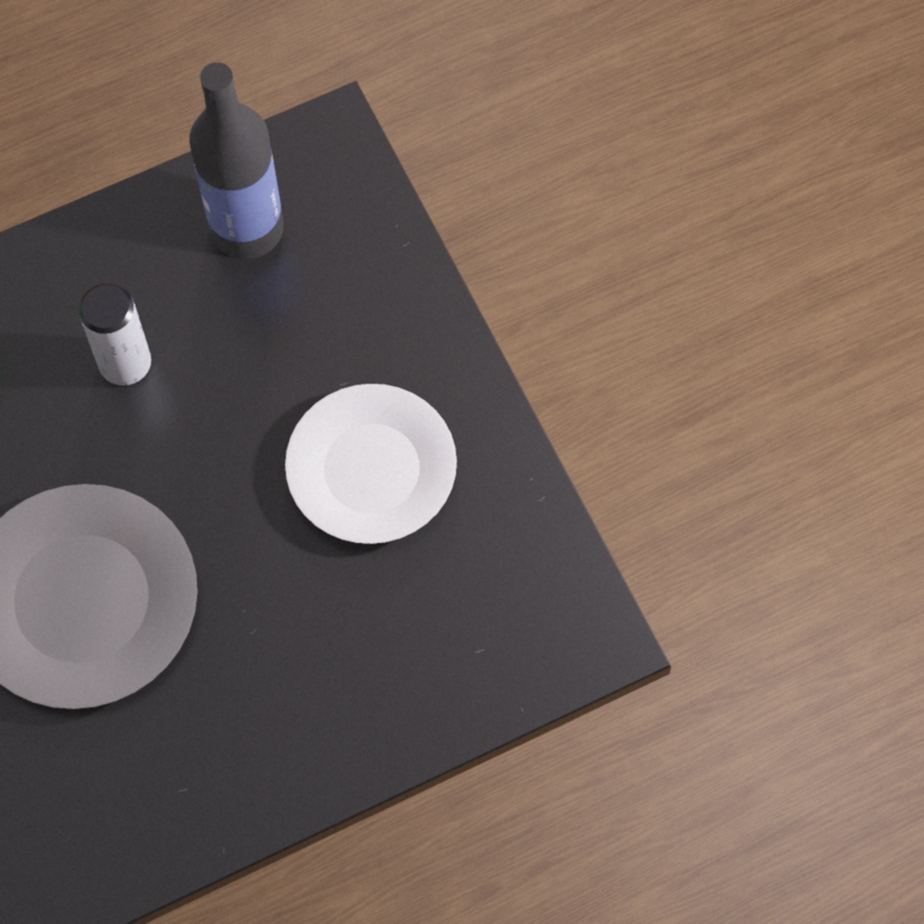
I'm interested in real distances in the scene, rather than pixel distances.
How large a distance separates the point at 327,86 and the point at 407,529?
1.146 m

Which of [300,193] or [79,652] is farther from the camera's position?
[300,193]

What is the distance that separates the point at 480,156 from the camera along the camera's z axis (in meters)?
3.297

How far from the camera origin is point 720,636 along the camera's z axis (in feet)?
9.997

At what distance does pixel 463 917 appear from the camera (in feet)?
9.585

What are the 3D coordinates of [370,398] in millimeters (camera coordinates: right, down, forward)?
(-91, -63, 2415)

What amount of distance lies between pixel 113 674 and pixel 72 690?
4.1 cm

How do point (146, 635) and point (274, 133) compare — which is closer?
point (146, 635)

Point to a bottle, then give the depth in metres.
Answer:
[235,170], 2.314 metres

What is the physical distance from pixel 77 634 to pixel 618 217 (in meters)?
1.196

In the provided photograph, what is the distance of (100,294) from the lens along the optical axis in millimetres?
2327

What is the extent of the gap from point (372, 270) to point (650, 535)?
755 mm

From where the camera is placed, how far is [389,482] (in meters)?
2.393

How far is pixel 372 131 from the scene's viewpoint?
2541mm

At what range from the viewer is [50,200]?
327.9cm

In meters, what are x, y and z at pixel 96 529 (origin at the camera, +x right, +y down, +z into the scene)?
(-0.357, 0.066, 2.376)

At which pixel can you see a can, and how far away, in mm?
(115,334), 2321 mm

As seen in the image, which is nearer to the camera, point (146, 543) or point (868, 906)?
point (146, 543)

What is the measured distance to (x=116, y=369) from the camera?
239.6 centimetres
